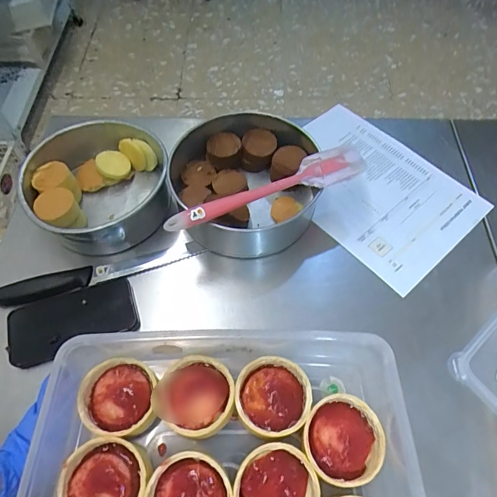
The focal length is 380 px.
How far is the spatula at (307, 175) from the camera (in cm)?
47.4
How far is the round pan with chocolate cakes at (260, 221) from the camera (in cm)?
53.1
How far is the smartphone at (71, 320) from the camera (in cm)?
46.8
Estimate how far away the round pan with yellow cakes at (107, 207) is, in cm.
54.3
